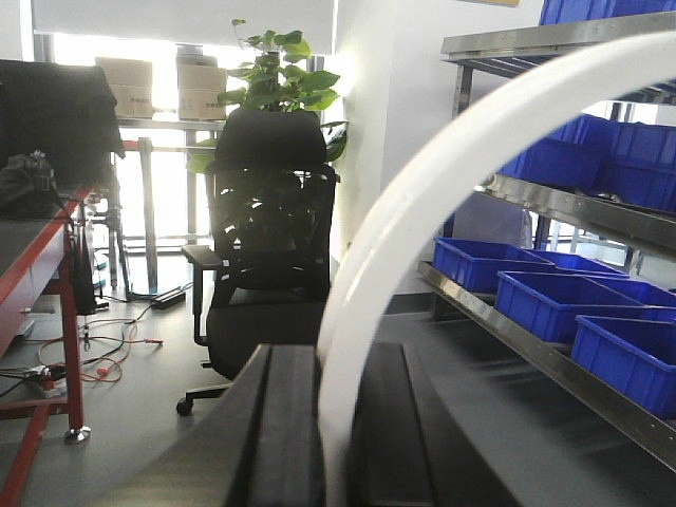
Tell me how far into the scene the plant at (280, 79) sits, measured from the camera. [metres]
2.95 meters
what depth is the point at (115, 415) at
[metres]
1.88 meters
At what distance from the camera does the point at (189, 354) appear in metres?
2.31 meters
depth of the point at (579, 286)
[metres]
2.28 meters
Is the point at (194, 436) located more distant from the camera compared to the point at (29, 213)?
no
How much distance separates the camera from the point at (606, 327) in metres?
1.79 meters
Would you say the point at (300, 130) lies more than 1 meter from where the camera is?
yes
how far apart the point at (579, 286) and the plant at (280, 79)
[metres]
1.85 meters
